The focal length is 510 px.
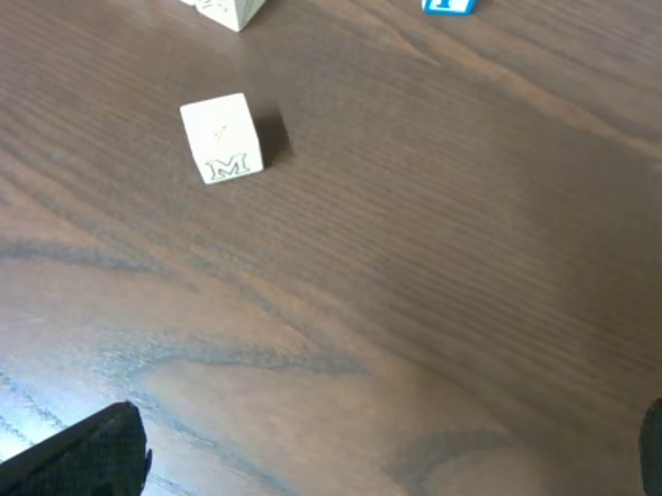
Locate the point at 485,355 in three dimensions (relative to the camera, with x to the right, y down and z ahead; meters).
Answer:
(0.078, 0.054, 0.247)

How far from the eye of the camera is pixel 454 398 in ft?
0.79

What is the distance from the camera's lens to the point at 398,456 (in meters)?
0.23

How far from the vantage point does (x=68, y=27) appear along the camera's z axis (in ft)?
0.96

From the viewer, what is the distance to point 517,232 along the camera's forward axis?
268 millimetres

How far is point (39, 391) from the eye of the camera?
236mm

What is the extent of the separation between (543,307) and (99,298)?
219 millimetres

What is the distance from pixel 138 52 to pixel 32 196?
95 mm

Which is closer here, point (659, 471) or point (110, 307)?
point (659, 471)

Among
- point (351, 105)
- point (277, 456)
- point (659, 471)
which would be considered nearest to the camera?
point (659, 471)

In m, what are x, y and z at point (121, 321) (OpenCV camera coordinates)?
(-0.096, 0.034, 0.246)

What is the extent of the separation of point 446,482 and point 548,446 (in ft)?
0.17

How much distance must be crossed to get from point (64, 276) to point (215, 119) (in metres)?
0.10

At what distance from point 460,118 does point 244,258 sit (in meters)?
0.14

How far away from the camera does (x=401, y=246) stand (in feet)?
0.86

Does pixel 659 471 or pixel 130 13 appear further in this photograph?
pixel 130 13

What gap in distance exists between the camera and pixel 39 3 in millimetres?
295

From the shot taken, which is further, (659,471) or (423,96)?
(423,96)

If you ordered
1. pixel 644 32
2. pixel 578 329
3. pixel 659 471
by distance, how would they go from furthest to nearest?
pixel 644 32 → pixel 578 329 → pixel 659 471

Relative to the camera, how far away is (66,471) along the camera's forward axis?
80 mm

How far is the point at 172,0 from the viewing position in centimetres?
30.0

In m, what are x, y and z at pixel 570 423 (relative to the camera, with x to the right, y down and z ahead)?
(0.119, 0.087, 0.238)

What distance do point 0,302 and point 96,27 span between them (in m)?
0.15
